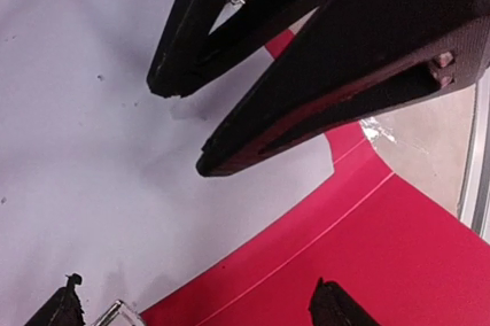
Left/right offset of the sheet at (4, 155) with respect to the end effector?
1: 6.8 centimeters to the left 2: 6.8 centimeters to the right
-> 1: 6.8 centimeters to the left
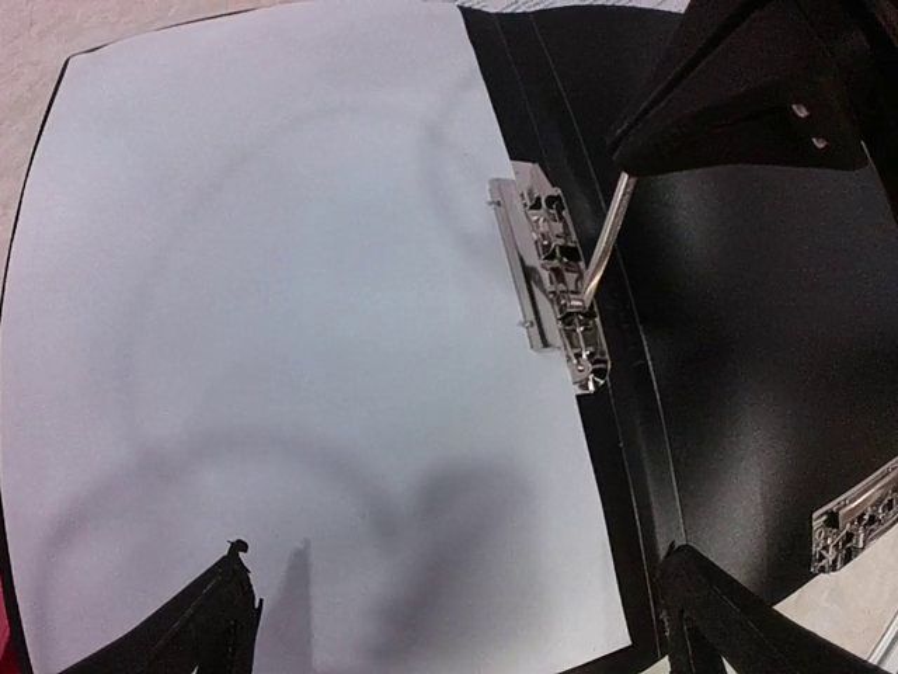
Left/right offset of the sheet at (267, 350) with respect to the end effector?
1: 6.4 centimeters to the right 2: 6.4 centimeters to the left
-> 2: 6.4 centimeters to the left
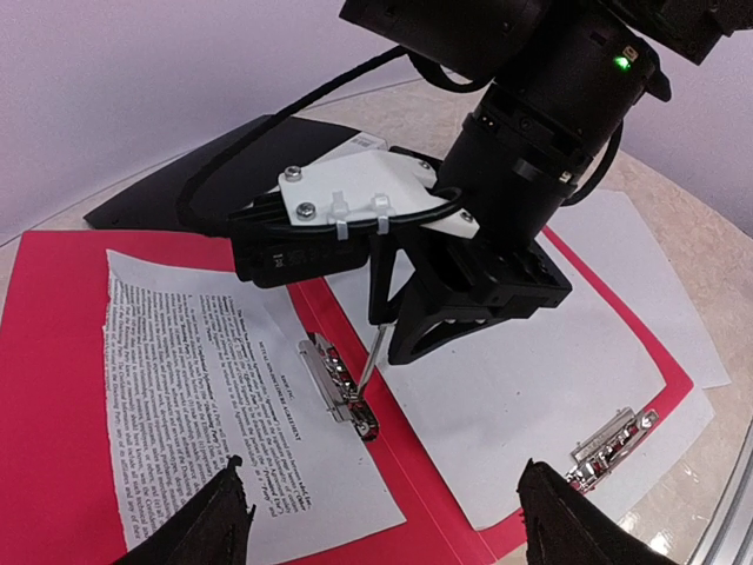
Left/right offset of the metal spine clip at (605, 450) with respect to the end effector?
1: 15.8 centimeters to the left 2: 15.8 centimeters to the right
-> 2: 15.8 centimeters to the right
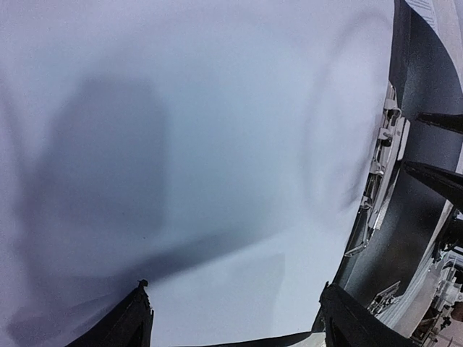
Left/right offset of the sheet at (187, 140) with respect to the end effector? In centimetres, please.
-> 1.7 centimeters to the left.
